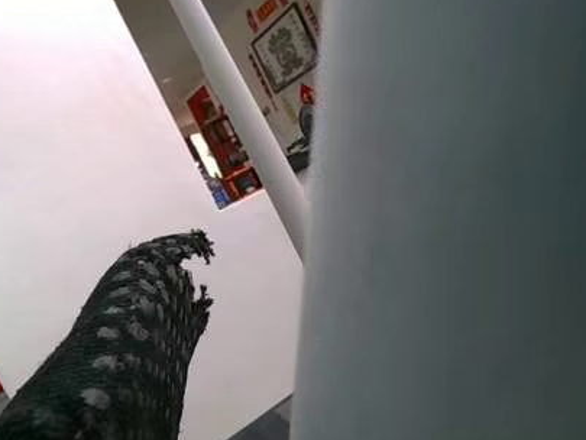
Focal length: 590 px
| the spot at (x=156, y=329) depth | 7.2 centimetres |
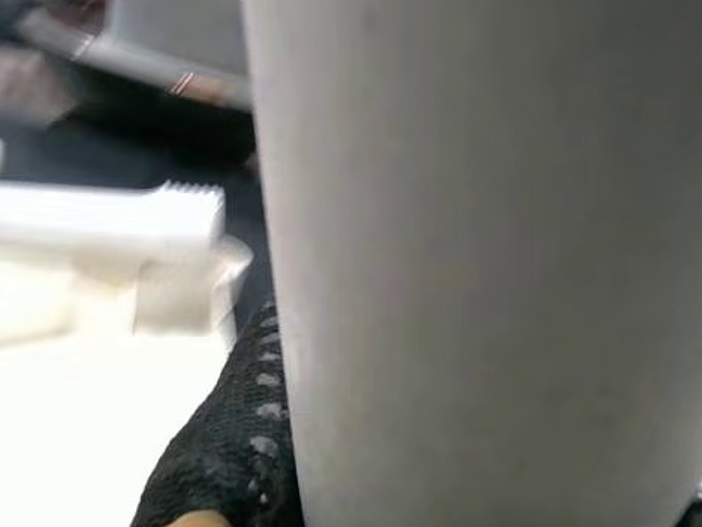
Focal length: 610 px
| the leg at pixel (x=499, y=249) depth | 4.2 centimetres |
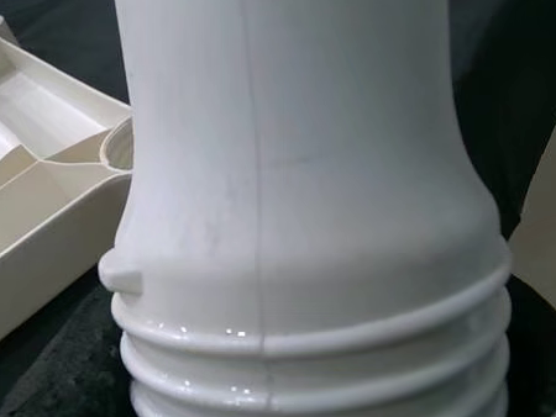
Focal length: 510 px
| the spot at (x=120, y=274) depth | 6.3 centimetres |
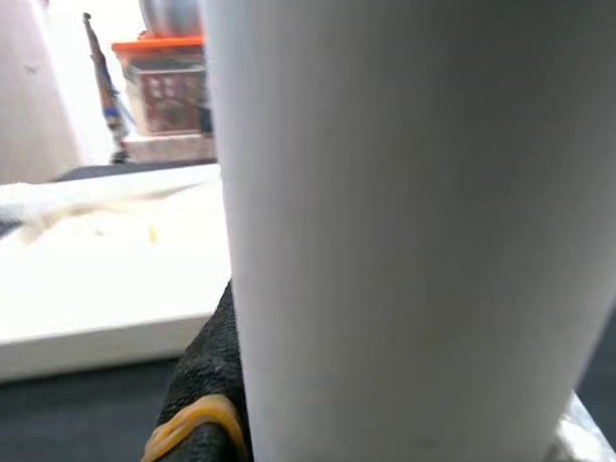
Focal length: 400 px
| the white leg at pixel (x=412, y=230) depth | 4.6 centimetres |
